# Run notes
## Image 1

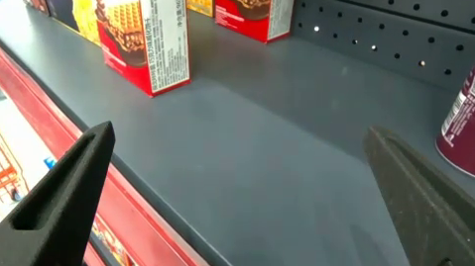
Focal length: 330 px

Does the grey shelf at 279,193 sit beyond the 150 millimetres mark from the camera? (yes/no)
yes
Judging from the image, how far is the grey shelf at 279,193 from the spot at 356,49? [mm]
234
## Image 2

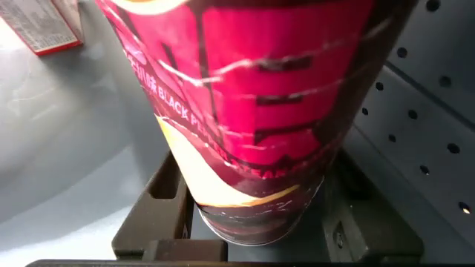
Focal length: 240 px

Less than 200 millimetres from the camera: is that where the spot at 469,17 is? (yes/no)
yes
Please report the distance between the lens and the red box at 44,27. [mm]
251
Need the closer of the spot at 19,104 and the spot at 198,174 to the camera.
spot at 198,174
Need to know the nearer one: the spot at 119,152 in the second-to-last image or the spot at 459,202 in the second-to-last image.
spot at 459,202 in the second-to-last image
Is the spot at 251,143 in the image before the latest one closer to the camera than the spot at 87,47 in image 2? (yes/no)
yes
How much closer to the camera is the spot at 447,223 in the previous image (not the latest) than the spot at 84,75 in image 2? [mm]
187
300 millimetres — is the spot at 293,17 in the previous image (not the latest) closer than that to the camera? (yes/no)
no
